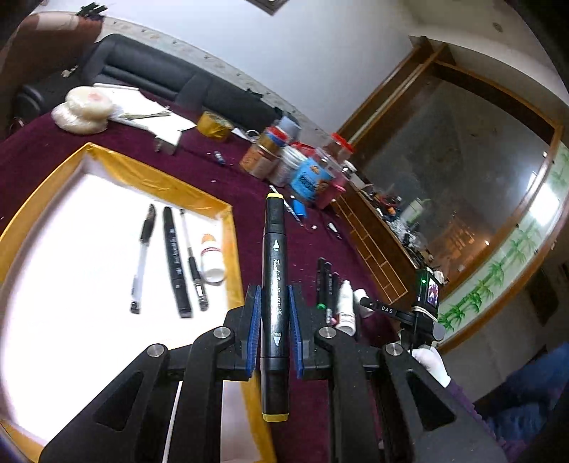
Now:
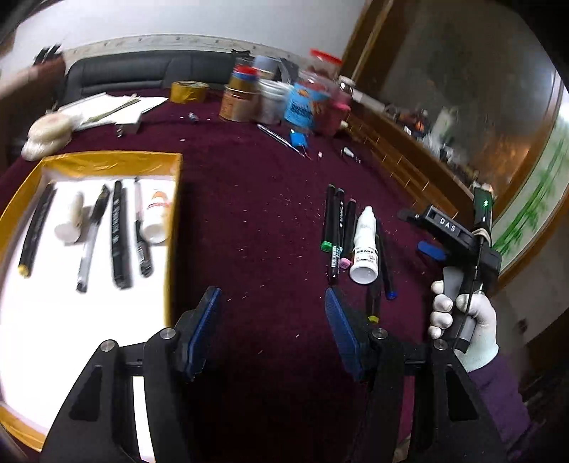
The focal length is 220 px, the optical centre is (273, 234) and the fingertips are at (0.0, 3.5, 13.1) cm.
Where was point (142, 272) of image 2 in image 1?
[202, 306]
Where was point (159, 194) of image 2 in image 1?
[211, 237]
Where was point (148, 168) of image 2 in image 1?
[196, 205]
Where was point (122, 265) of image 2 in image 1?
[186, 298]
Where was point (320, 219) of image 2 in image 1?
[315, 285]
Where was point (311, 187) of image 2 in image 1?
[308, 256]
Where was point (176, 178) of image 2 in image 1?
[223, 226]
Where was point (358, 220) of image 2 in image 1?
[340, 291]
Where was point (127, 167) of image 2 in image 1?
[176, 195]
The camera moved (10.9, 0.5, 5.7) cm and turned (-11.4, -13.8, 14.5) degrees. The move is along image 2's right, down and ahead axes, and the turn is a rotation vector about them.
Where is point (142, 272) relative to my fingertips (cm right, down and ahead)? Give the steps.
Match in image 1: (202, 306)
Lens distortion: too large to triangulate
Depth ≈ 16.6 cm
Right of the camera ≈ -11.4 cm
Down from the camera ≈ 3.3 cm
Offset = (right, down, depth) − fingertips = (-11.4, 3.3, 16.6) − (0.0, 3.5, 13.1) = (-11.4, -0.2, 3.5) cm
Between the fingers? no
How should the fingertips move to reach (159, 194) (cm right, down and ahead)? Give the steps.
Match in image 1: (211, 237)
Lens distortion: too large to triangulate
Depth ≈ 21.4 cm
Right of the camera ≈ -12.5 cm
Down from the camera ≈ -4.4 cm
Offset = (right, down, depth) − fingertips = (-12.5, -4.4, 21.4) − (0.0, 3.5, 13.1) = (-12.5, -7.9, 8.3) cm
Between the fingers? no
